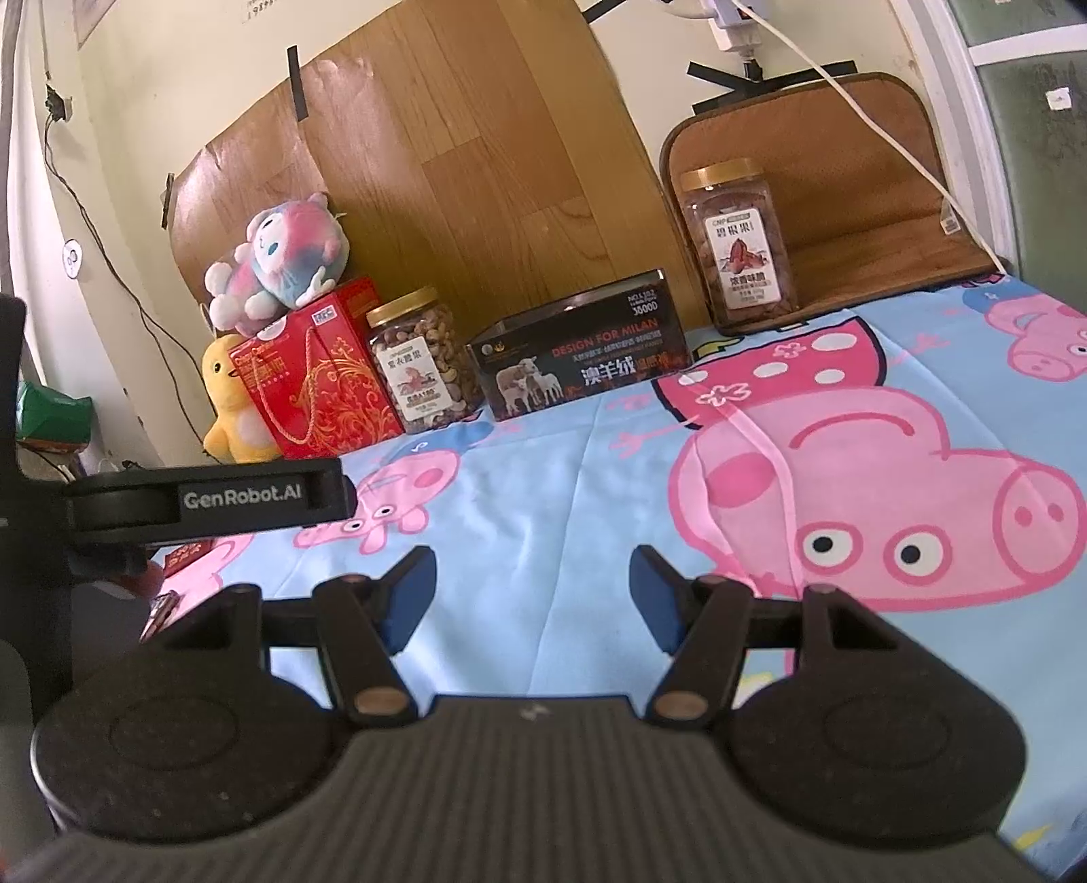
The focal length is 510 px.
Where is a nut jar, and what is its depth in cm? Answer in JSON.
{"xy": [424, 366], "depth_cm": 53.7}
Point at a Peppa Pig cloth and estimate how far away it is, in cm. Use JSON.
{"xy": [896, 452], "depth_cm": 21.4}
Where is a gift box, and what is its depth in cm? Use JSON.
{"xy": [307, 372], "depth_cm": 57.5}
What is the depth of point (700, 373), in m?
0.410
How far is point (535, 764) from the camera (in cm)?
4.6
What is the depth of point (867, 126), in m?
0.407
